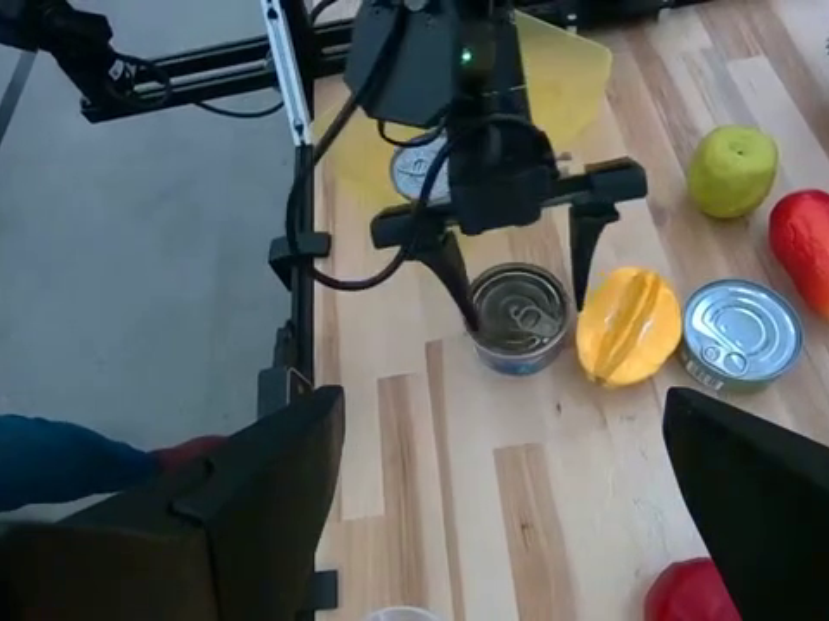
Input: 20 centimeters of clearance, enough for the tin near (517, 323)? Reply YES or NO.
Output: YES
